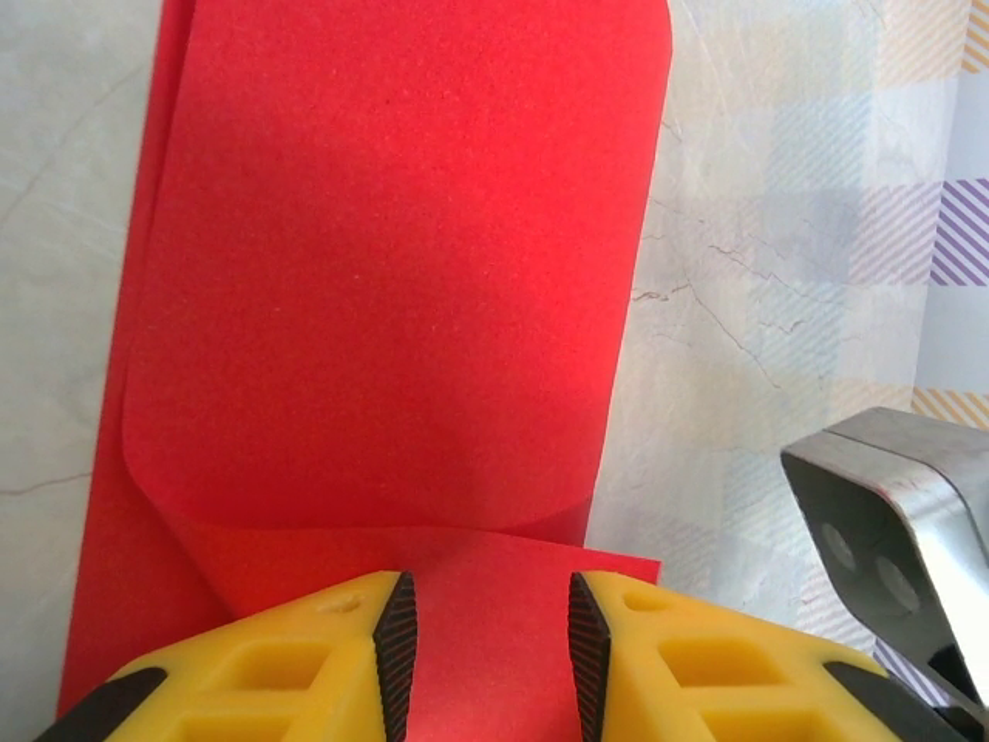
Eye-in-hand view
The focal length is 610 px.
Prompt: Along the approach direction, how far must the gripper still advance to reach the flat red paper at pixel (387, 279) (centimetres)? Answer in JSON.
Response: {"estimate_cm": 1.8}

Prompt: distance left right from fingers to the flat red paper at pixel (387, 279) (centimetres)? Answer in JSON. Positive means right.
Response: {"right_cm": -1.5}

